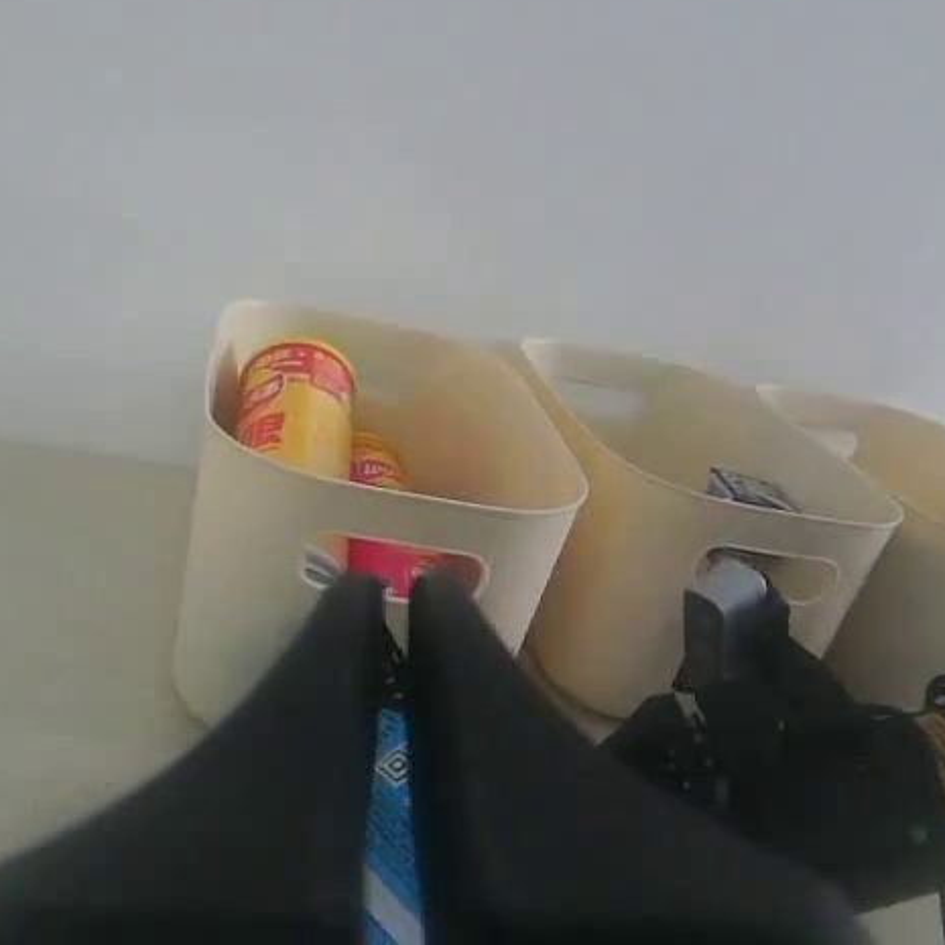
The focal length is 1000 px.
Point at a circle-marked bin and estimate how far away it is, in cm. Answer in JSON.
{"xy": [498, 486], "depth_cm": 56.0}
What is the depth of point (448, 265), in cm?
66.7
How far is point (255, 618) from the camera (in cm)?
42.6
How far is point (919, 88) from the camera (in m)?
0.657
